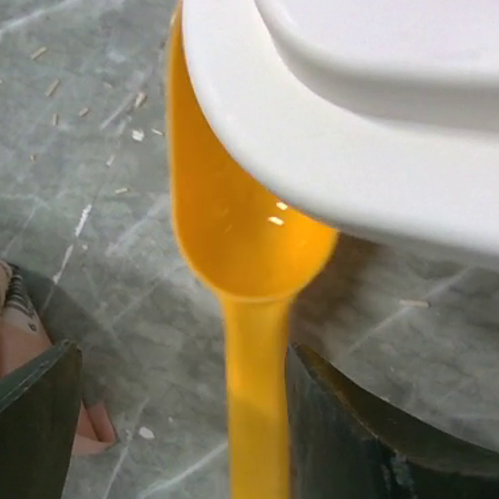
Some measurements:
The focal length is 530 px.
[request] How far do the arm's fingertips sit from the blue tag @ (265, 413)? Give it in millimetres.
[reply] can't see any blue tag
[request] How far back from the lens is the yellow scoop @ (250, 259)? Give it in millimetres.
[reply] 177 mm
